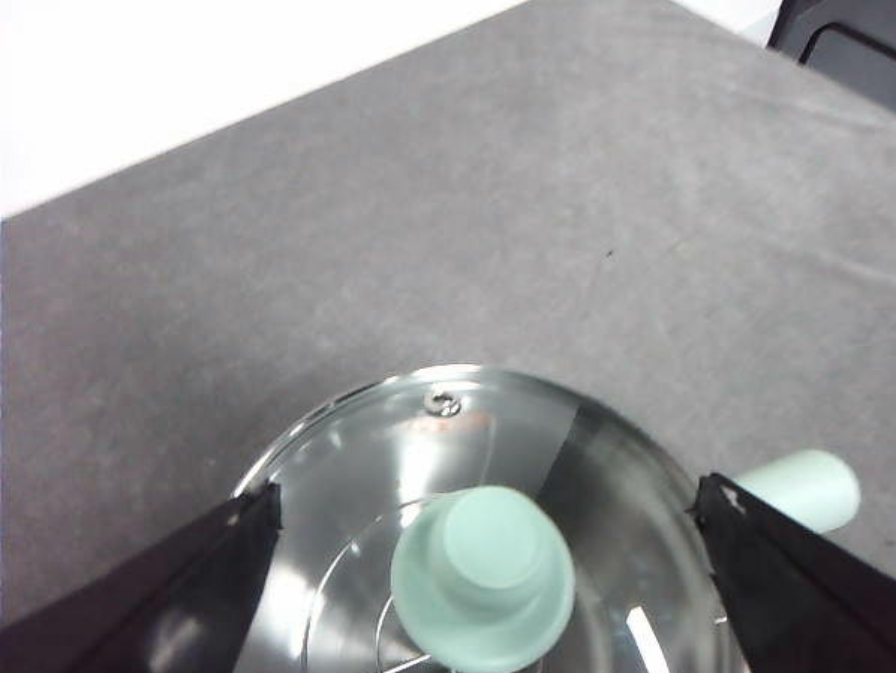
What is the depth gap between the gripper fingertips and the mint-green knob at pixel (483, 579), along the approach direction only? 0.028 metres.
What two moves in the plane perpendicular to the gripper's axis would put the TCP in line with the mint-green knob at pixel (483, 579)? 0.003 metres left, then 0.042 metres down.
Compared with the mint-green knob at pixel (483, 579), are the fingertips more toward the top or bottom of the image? Top.
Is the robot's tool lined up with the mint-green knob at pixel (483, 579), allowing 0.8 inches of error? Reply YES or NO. NO.
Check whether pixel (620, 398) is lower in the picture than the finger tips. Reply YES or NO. NO.
